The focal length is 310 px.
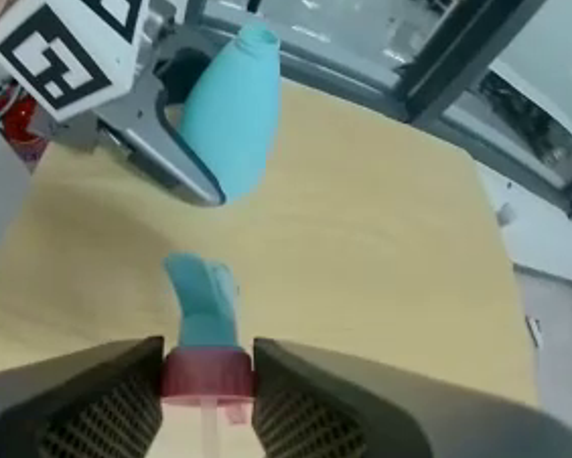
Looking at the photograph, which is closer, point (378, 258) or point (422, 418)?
point (422, 418)

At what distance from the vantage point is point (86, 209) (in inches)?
7.92

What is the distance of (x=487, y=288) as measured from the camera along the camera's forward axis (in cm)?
37.7

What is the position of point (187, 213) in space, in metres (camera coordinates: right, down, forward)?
(-0.079, -0.012, 0.239)

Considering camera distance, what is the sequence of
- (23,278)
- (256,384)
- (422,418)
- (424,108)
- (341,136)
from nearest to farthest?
1. (422,418)
2. (256,384)
3. (23,278)
4. (341,136)
5. (424,108)

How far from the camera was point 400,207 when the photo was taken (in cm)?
36.0

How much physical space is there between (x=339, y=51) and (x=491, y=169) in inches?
39.06

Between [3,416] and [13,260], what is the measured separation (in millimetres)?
180

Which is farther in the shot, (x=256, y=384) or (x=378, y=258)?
(x=378, y=258)

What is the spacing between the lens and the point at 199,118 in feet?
0.63

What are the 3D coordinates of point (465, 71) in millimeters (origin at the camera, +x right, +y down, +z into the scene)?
(649, -518, 957)

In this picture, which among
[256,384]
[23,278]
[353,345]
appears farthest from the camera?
[353,345]

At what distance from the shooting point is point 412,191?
0.39 meters

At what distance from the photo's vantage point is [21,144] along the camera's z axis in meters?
0.59

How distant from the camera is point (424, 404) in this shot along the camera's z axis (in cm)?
6.5

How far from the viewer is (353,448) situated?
6.6 centimetres

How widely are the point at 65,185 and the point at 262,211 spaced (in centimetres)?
17.1

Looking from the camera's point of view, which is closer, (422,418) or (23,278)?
(422,418)

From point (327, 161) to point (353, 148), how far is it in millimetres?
53

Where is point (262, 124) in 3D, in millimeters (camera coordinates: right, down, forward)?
(-14, -71, 201)

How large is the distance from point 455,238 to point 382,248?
13.6cm

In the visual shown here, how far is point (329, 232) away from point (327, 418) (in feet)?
0.75

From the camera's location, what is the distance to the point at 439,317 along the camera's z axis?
0.32 m
